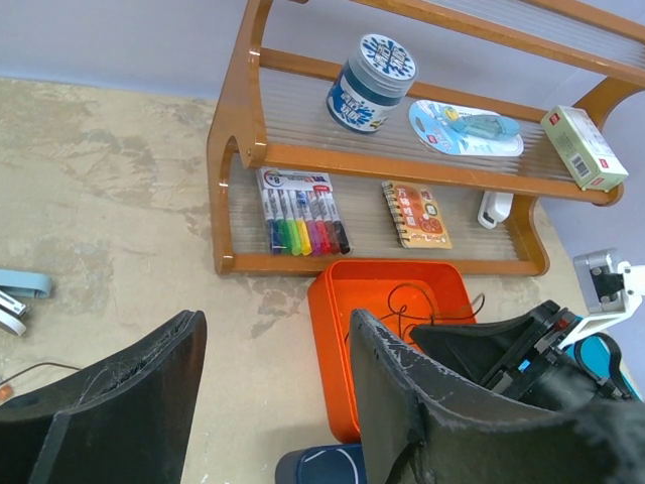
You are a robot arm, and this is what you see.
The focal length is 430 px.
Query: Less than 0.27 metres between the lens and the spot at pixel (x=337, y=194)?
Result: No
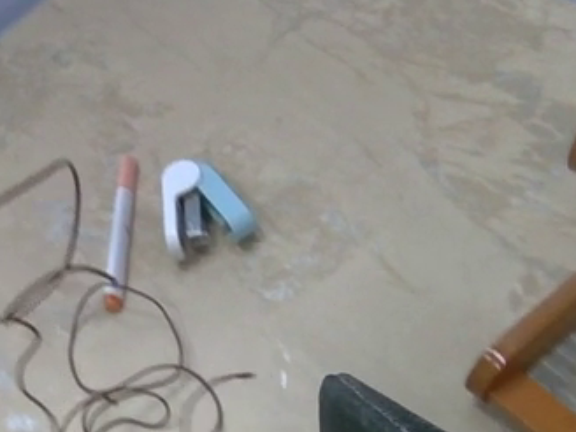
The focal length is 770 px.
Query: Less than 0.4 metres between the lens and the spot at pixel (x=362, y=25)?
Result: No
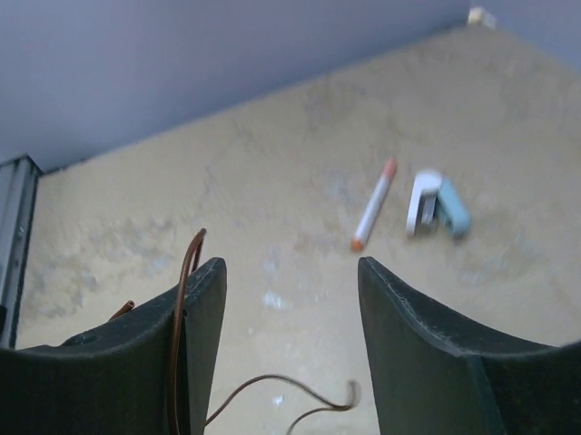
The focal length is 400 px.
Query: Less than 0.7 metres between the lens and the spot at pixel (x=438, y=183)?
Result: Yes
